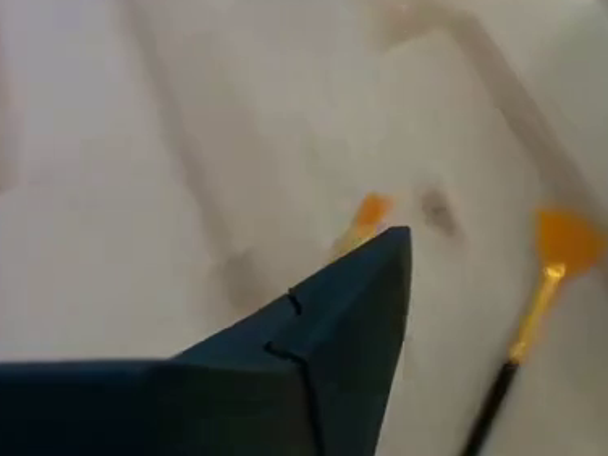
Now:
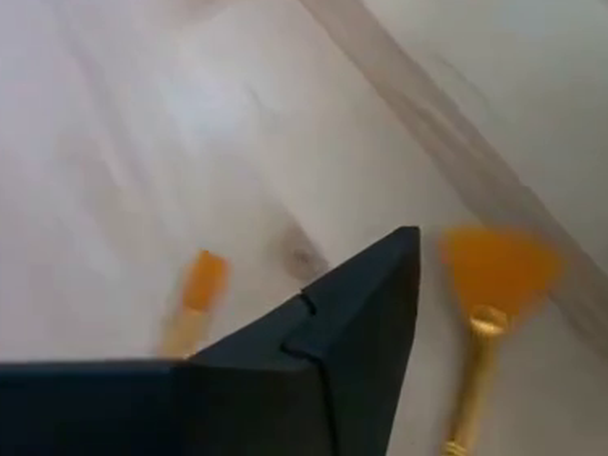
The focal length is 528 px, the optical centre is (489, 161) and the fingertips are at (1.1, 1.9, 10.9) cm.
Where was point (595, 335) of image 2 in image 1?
out of view
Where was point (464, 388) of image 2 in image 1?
[529, 310]
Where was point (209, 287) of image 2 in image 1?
[376, 212]
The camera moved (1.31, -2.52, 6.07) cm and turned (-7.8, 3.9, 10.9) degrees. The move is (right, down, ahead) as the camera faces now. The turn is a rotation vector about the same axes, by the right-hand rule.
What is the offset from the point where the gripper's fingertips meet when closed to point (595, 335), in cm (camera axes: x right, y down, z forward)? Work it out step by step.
In image 1: out of view, so can't triangulate
Depth by eye: about 10.8 cm
Right of the camera = (x - centre x) * depth / focal length = (595 - 489) * 10.8 / 528 = 2.2 cm
Down from the camera = (y - centre y) * depth / focal length = (335 - 161) * 10.8 / 528 = 3.6 cm
From the fingertips = (right, down, depth) - fingertips = (2.2, 3.6, 10.8) - (1.1, 1.9, 10.9) = (1.1, 1.7, -0.1) cm
If I closed now, would that point be between the fingertips? maybe
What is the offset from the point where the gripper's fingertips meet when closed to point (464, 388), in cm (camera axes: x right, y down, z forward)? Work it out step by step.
In image 1: (529, 310)
Lens distortion: small
Without the rotation = (529, 310) rotated by (7.8, -3.9, -10.9) degrees = (512, 228)
Shift in y = 228 - 388 = -160 px
Pixels from centre = 228 - 161 = 67 px
Depth = (focal length * move down - pixels from centre * move ahead) / shift = (528 * (-2.52) - 67 * 6.07) / (-160) = (-1330.56 - 406.69) / (-160) = -1737.25 / (-160) = 10.9 cm
Right of the camera = (x - centre x) * depth / focal length = (464 - 489) * 10.9 / 528 = -0.5 cm
Down from the camera = (y - centre y) * depth / focal length = (388 - 161) * 10.9 / 528 = 4.7 cm
From the fingertips = (right, down, depth) - fingertips = (-0.5, 4.7, 10.9) - (1.1, 1.9, 10.9) = (-1.6, 2.8, 0.0) cm
If I closed now, would that point be between the fingertips? no
